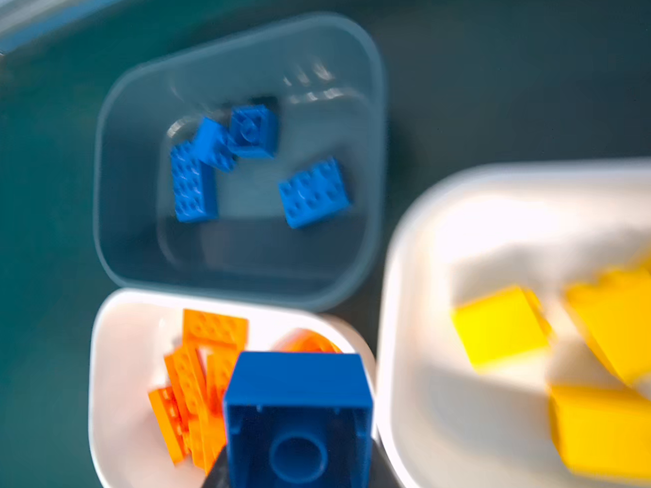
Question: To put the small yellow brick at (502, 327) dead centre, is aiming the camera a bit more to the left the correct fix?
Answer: no

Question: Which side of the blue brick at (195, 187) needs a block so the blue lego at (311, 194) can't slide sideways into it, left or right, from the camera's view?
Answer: right

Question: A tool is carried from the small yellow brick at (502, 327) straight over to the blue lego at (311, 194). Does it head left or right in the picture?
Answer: left

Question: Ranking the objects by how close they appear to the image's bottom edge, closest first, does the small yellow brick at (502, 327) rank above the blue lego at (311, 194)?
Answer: yes

